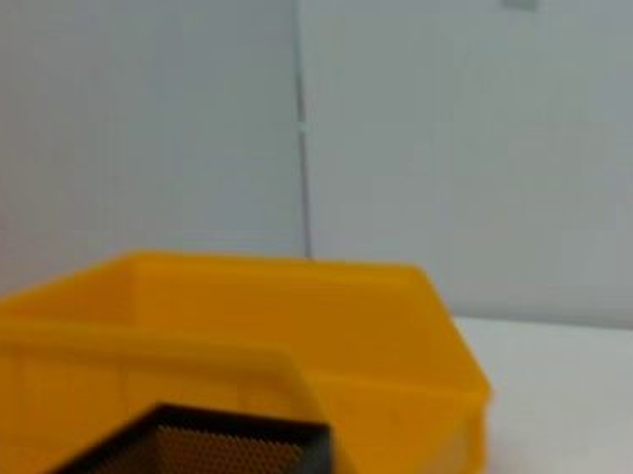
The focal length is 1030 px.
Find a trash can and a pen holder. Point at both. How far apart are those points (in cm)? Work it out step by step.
Trash can: pixel (242, 368), depth ≈ 41.7 cm
Pen holder: pixel (192, 459), depth ≈ 37.4 cm
Difference across the image ≈ 2.7 cm
Depth difference = 41.7 − 37.4 = 4.3 cm
Total distance = √(difference across the image² + depth difference²) = √(2.7² + 4.3²) = 5.1 cm
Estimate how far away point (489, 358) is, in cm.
75.9
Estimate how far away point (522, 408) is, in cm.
65.5
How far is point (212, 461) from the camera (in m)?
0.370
